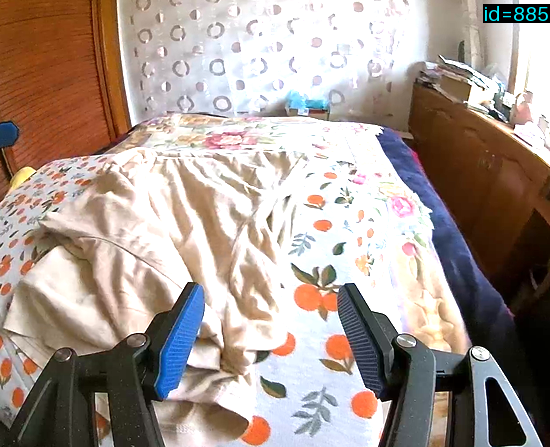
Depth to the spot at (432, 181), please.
153.4cm
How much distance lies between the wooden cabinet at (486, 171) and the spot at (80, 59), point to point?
202.0cm
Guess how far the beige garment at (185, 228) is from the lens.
26.9cm
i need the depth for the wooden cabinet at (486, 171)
99.9cm
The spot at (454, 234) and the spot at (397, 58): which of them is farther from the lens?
The spot at (397, 58)
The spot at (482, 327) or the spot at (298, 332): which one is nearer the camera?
The spot at (298, 332)
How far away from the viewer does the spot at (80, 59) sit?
84.6cm
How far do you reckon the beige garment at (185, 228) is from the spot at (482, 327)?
58.3cm
